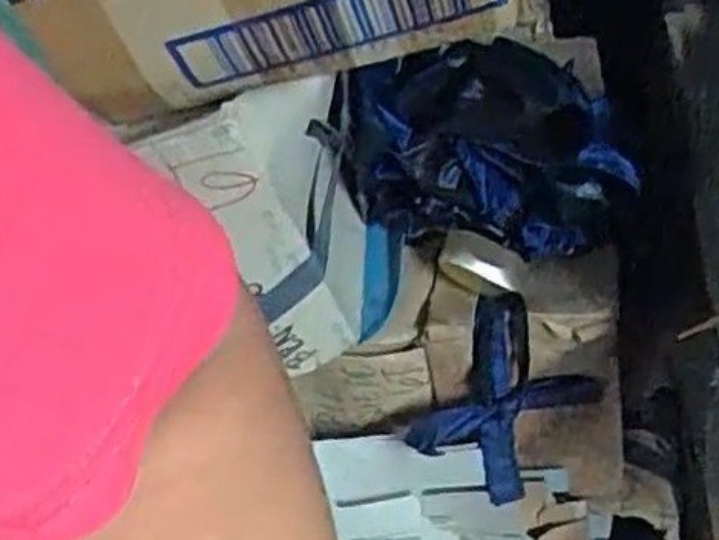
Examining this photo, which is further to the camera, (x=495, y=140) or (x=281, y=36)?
(x=495, y=140)

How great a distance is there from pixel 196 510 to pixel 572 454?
1.265ft

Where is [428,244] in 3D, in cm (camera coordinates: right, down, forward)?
(4.3, -1.6, 57.6)

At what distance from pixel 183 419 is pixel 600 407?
1.168ft

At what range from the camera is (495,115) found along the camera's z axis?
0.497m

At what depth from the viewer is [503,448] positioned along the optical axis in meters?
0.550

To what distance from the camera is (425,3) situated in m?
0.435

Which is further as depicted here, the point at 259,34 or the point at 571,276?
the point at 571,276

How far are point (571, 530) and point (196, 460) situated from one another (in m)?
0.404

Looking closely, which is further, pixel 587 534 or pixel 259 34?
pixel 587 534

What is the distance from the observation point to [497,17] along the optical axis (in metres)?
0.452

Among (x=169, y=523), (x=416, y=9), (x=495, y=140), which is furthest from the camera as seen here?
(x=495, y=140)

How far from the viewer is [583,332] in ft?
1.650

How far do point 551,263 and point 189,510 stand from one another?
0.364 m

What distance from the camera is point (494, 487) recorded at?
0.564m

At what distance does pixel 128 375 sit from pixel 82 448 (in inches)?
0.72

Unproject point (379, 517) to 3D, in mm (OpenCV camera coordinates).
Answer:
(12, 148, 559)

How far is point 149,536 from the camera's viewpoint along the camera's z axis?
22.9 cm

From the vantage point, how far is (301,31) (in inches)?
17.47

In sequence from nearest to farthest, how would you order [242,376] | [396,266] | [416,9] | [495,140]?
[242,376] < [416,9] < [495,140] < [396,266]

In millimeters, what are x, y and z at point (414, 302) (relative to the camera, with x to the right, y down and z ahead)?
(33, 20, 554)

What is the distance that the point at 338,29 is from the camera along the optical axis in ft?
1.459

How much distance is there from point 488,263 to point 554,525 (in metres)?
0.180
